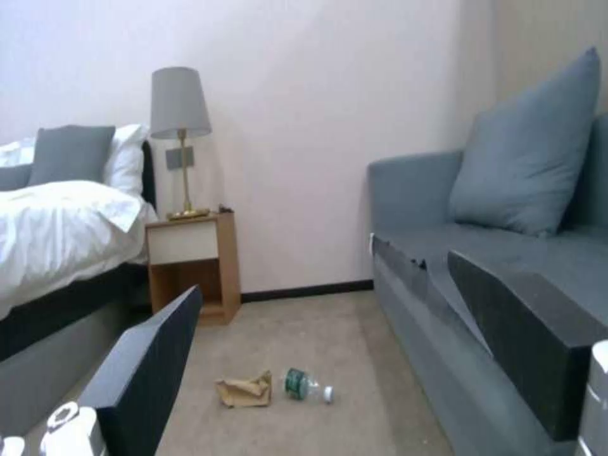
Operator: What's the distance to the small green-labelled bottle at (304, 384) from the camera position, in metres?
Robot: 0.94 m.
Operator: What's the distance to the tan paper bag at (244, 390) from the camera position, in metres?
Robot: 0.96 m.
Operator: What's the distance to the surface at (391, 294) from the camera position, in metres?
Robot: 1.16 m.
Operator: What's the distance to the surface at (194, 216) from the camera position, in metres?
Robot: 1.59 m.
Operator: What's the distance to the surface at (257, 130) from the camera position, in metres?
Robot: 1.84 m.
Operator: What's the distance to the surface at (255, 355) from the camera position, in metres?
Robot: 1.25 m.
Operator: Need depth of the surface at (500, 88) from the camera. Give it in metres.
Robot: 1.73 m.
